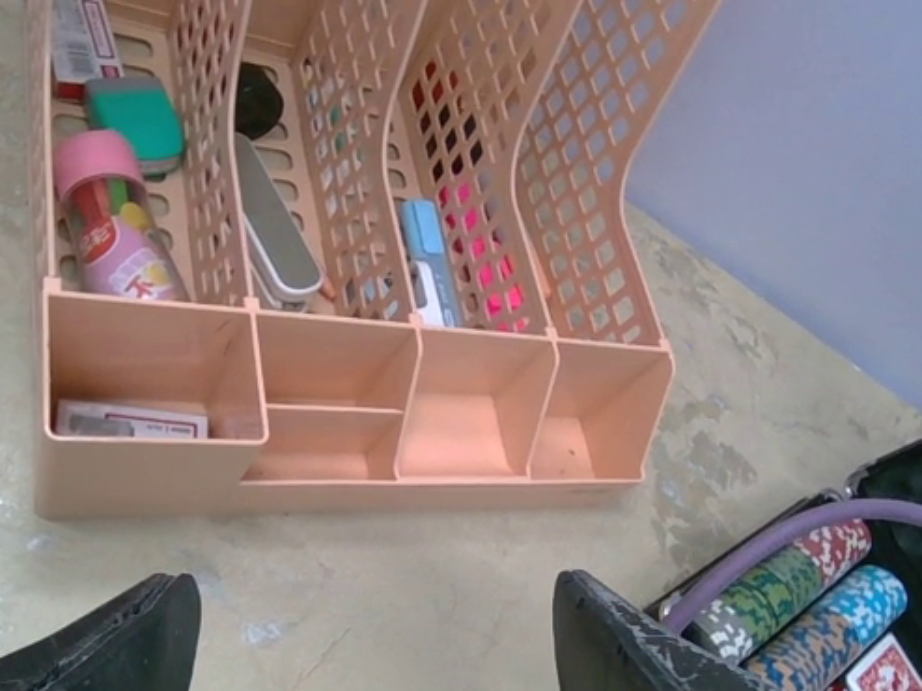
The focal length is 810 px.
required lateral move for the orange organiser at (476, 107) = right
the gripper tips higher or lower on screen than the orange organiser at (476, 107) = lower
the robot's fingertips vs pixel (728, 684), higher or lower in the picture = higher
